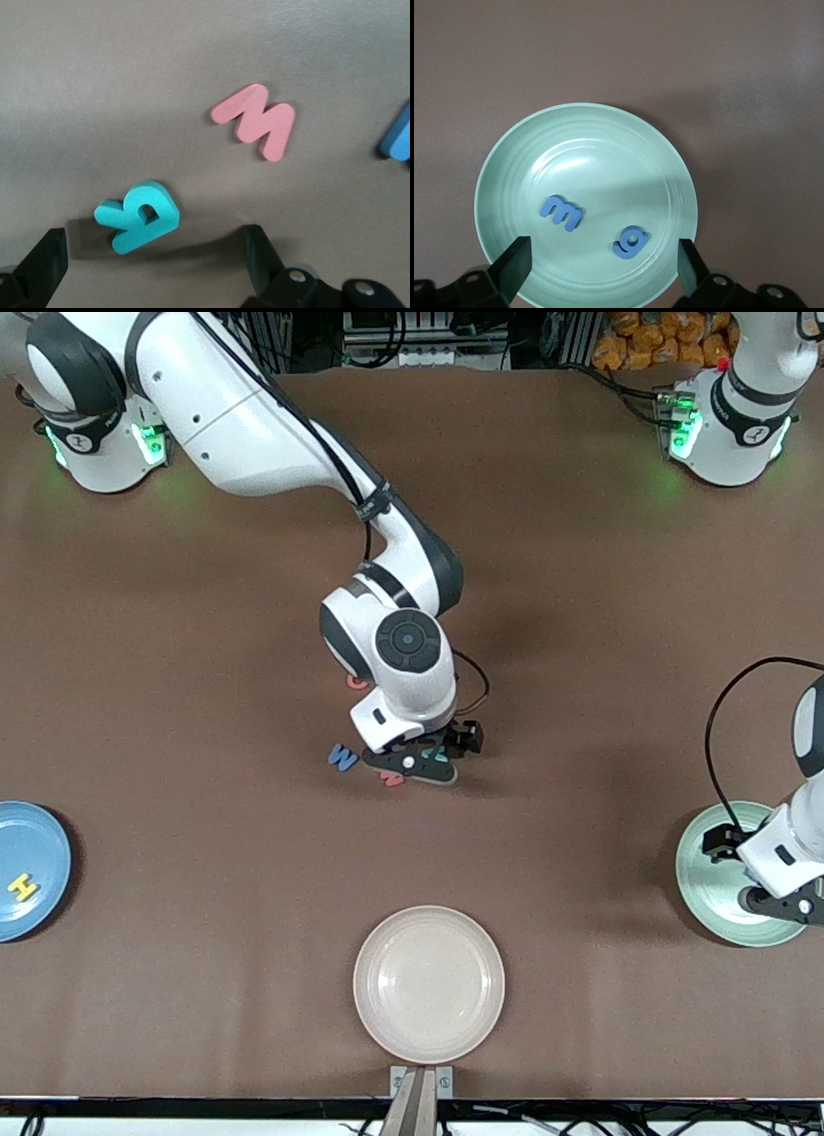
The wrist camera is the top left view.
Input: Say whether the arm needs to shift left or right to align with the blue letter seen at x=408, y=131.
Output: right
